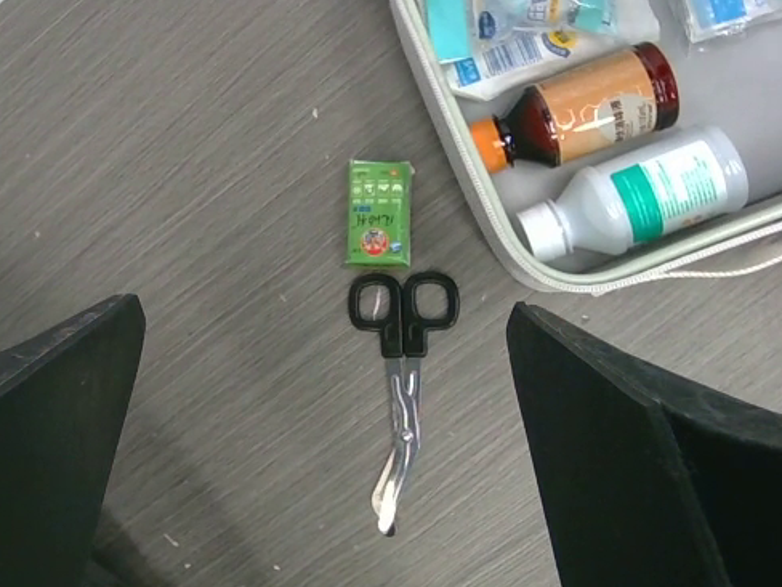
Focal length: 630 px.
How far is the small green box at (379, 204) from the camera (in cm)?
35.2
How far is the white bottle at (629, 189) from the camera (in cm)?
29.4
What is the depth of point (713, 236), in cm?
25.1
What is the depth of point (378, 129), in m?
0.371
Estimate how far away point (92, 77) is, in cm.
41.7
